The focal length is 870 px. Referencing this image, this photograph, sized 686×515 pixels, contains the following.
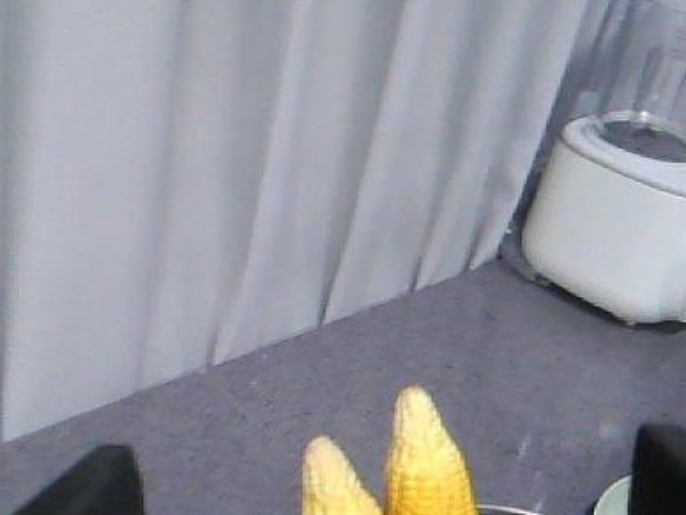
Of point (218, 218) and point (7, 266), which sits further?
point (218, 218)

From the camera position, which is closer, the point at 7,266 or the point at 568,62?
the point at 7,266

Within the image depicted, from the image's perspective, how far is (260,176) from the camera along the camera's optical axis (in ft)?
2.244

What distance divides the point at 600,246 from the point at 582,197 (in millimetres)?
56

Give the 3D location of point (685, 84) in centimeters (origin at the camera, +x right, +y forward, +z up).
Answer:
(36.0, 91.0, 18.2)

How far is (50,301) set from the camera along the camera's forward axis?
60.9cm

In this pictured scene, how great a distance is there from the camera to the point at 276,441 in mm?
695

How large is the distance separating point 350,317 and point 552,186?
0.267 meters

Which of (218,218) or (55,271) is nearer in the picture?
(55,271)

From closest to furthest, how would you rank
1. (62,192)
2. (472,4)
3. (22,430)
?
(62,192) → (22,430) → (472,4)

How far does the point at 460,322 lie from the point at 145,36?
472mm

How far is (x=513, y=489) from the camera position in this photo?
0.686m

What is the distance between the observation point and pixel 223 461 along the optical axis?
2.188 ft

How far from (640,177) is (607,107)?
110mm

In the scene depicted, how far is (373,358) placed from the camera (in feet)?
2.682

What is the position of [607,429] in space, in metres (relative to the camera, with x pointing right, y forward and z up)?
(0.239, 0.778, -0.155)

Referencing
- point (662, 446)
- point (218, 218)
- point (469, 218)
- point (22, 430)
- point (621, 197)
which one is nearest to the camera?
point (662, 446)

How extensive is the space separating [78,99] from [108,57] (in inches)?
1.26

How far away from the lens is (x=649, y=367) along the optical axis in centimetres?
88.2

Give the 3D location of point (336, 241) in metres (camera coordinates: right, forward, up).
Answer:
(-0.006, 0.809, 0.014)

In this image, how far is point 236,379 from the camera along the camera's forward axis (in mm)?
757

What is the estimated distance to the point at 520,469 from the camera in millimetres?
708

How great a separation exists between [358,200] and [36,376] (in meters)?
0.310
